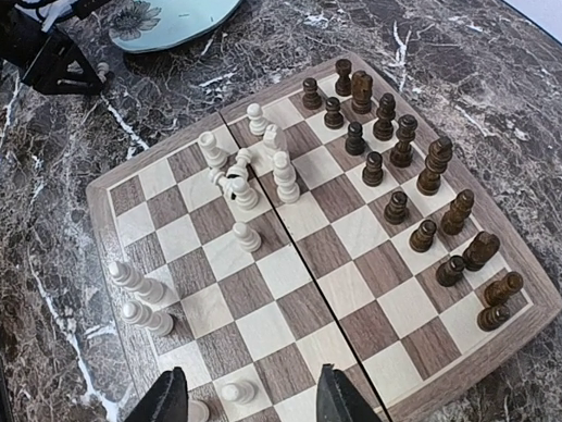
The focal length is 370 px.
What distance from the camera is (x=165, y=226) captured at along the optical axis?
278mm

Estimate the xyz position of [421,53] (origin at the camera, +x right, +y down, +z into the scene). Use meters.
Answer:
(0.151, -0.164, 0.353)

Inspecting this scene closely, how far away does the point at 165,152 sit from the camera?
31.1 cm

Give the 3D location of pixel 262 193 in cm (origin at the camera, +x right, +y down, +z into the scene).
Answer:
(-1.4, -1.3, 27.7)

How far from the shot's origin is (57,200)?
13.44 inches

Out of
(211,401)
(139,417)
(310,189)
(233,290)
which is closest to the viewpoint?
(139,417)

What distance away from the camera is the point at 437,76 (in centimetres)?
33.7

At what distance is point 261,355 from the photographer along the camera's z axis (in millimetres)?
224

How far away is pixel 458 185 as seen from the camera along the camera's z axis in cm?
25.6

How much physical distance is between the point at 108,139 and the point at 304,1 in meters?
0.30

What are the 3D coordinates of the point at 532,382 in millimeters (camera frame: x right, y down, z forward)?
(180, 121, 206)

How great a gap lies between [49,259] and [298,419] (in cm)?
27.0

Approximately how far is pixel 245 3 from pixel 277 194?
1.045 ft

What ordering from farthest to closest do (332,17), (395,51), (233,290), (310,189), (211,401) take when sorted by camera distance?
1. (332,17)
2. (395,51)
3. (310,189)
4. (233,290)
5. (211,401)

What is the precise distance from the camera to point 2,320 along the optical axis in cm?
28.6

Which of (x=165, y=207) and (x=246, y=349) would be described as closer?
(x=246, y=349)

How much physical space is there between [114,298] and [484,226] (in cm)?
27.5

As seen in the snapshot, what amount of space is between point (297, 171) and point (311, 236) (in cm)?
5.5

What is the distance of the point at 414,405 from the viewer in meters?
0.20

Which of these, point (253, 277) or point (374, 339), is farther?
point (253, 277)

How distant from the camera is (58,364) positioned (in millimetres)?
261

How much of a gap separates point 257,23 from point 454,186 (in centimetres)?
30.9
